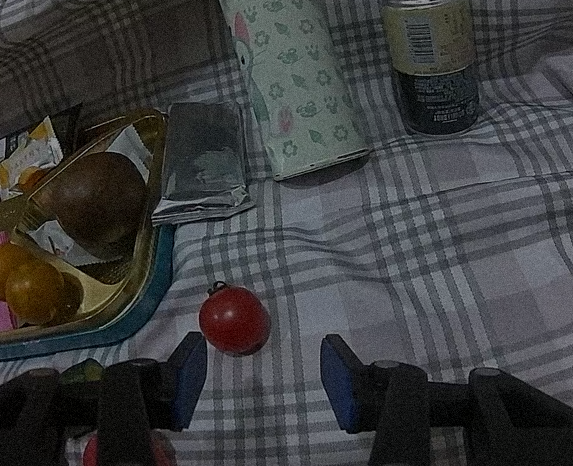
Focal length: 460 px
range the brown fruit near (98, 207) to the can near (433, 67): 219 mm
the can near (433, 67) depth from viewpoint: 256 mm
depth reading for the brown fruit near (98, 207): 261 mm
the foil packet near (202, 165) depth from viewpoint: 301 mm
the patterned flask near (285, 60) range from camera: 261 mm
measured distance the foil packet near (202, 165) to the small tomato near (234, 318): 121 mm
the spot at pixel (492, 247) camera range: 226 mm
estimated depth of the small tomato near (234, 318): 223 mm
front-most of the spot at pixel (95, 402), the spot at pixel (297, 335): the spot at pixel (95, 402)
